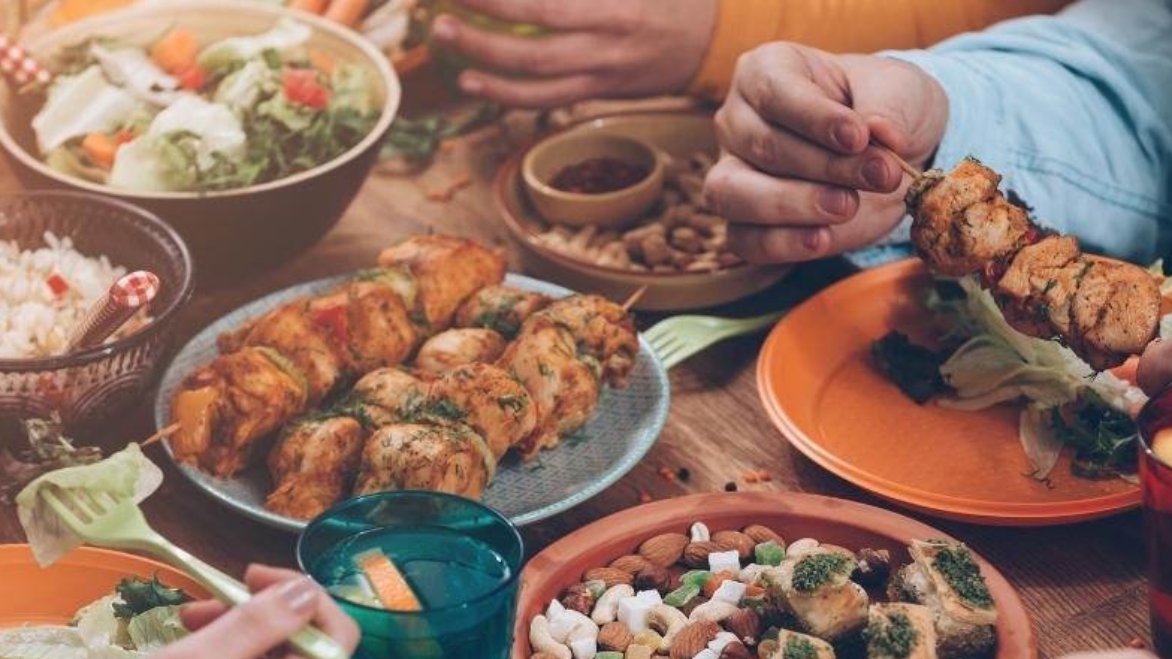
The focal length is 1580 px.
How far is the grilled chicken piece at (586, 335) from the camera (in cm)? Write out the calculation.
Edge pixels: (530, 315), (629, 375)
Actual size ≈ 19.3 cm
Size in pixels = √((629 − 530)² + (375 − 315)²) = 116 px
Depth = focal length × actual size ÷ size in pixels = 1580 × 19.3 ÷ 116 = 262.9 cm
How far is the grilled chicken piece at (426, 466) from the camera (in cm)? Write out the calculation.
Edge pixels: (360, 457), (497, 463)
Actual size ≈ 19.8 cm
Size in pixels = √((497 − 360)² + (463 − 457)²) = 137 px
Depth = focal length × actual size ÷ size in pixels = 1580 × 19.8 ÷ 137 = 228.4 cm
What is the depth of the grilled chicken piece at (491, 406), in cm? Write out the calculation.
Edge pixels: (446, 370), (529, 440)
Actual size ≈ 16.8 cm
Size in pixels = √((529 − 446)² + (440 − 370)²) = 109 px
Depth = focal length × actual size ÷ size in pixels = 1580 × 16.8 ÷ 109 = 243.5 cm
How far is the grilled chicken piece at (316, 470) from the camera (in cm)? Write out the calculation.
Edge pixels: (332, 415), (291, 519)
Actual size ≈ 16.7 cm
Size in pixels = √((332 − 291)² + (519 − 415)²) = 112 px
Depth = focal length × actual size ÷ size in pixels = 1580 × 16.7 ÷ 112 = 235.6 cm
